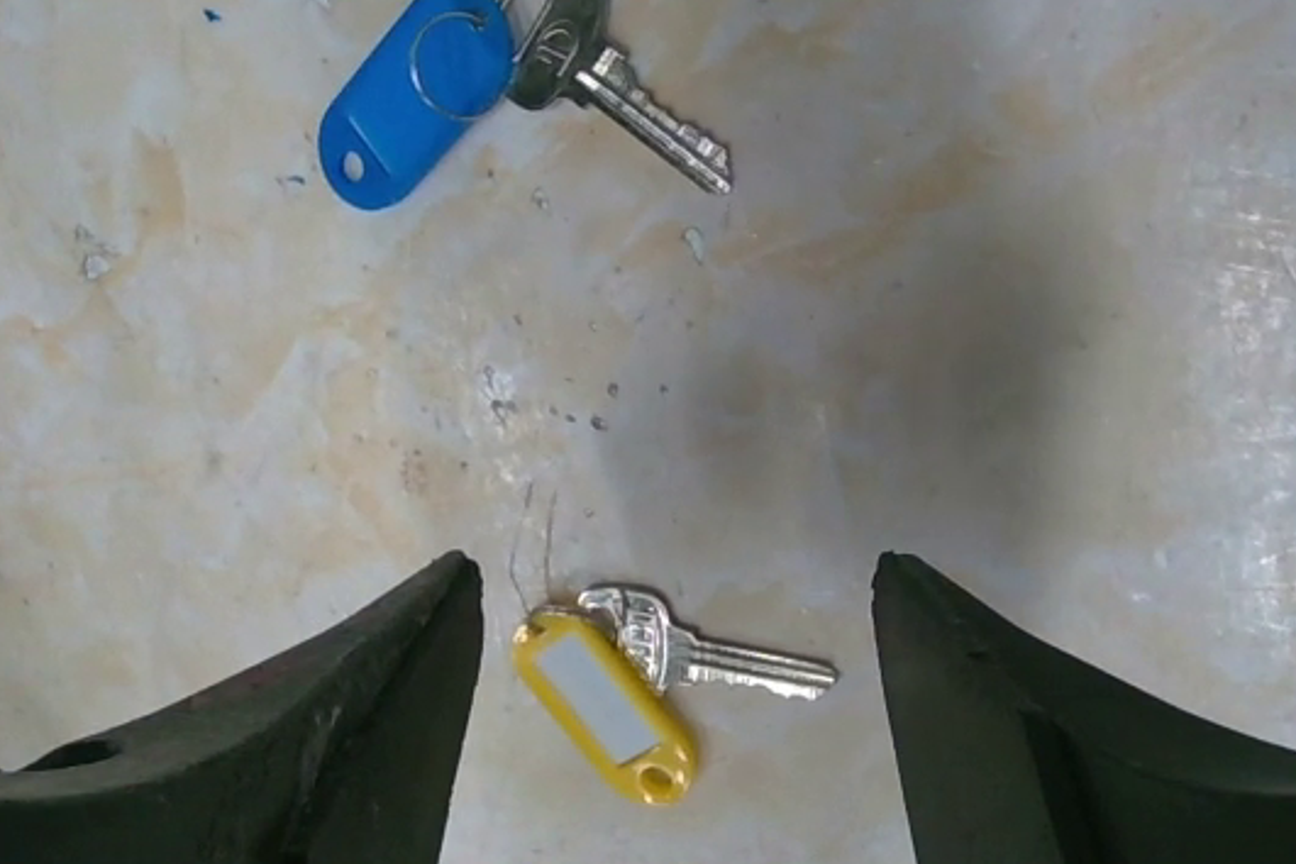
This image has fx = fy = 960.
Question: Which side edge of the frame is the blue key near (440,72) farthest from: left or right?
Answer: Right

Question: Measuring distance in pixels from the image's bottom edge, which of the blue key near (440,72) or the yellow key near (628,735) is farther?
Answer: The blue key

